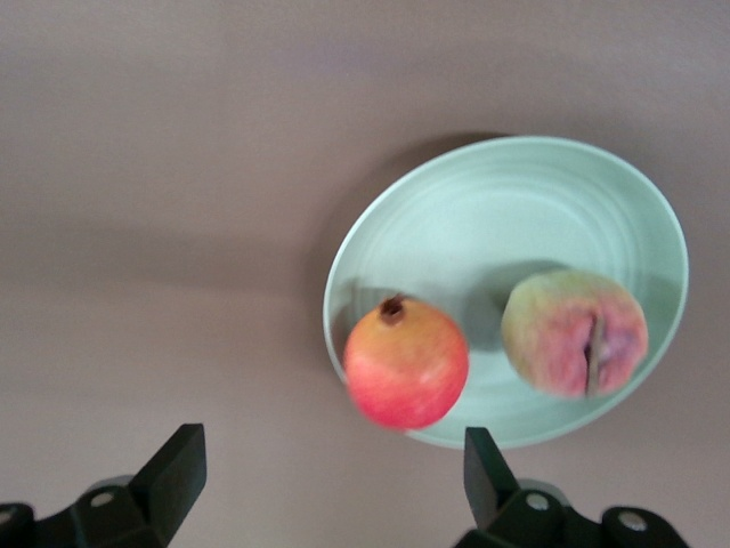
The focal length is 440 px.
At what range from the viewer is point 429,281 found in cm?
29.4

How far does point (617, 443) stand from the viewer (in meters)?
0.357

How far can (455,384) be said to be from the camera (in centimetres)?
24.0

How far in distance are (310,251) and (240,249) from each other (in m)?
0.046

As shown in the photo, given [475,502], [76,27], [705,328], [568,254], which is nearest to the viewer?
[475,502]

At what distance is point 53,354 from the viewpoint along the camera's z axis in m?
0.322

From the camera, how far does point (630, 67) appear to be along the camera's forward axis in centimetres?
24.1

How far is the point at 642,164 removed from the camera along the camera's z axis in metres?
0.264

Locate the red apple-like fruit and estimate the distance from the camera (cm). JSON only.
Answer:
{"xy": [405, 363], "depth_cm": 23.3}

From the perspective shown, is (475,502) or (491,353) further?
(491,353)

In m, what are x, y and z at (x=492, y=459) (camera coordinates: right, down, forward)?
(0.035, 0.052, 0.124)

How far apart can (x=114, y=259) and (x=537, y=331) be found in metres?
0.269

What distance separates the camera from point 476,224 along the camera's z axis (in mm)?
277

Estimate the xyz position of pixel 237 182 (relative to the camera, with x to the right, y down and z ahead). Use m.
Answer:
(-0.079, -0.057, 0.269)

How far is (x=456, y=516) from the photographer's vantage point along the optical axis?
0.395 meters

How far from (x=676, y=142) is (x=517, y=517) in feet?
0.839

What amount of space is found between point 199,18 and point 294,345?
20.9 cm

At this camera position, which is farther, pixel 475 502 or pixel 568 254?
pixel 568 254

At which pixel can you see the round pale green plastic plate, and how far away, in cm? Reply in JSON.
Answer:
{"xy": [479, 218], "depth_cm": 27.5}
